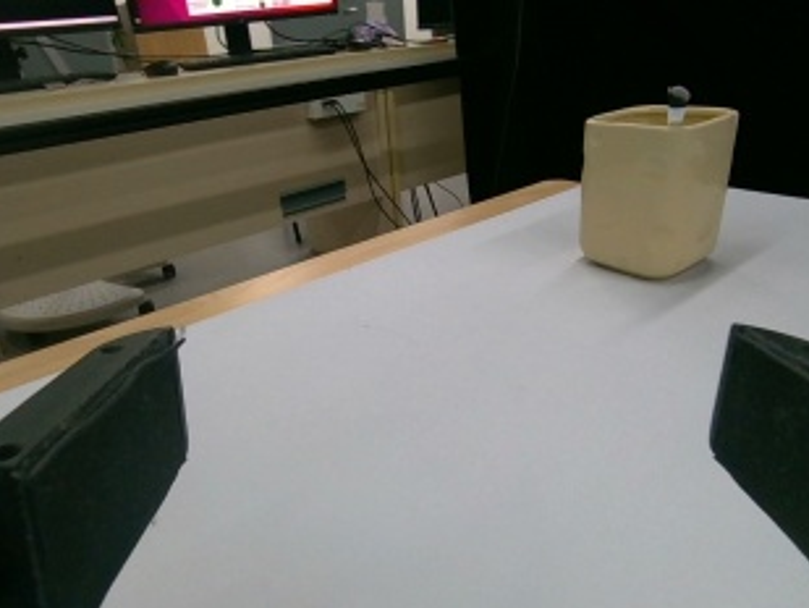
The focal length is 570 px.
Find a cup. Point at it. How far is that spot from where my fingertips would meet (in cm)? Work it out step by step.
Where the fingertips would meet: pixel (434, 352), depth ≈ 11.4 cm
Cup: pixel (655, 169), depth ≈ 37.4 cm
Ahead = object depth - fingertip depth = 37.4 - 11.4 = 26.0 cm
Right of the fingertips ≈ 16.9 cm
Down from the fingertips ≈ -10.4 cm
Straight-line distance = √(ahead² + right² + down²) = √(26.0² + 16.9² + (-10.4)²) = 32.7 cm
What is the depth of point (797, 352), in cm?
8.0
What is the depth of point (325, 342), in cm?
38.0
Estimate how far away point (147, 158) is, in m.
1.321
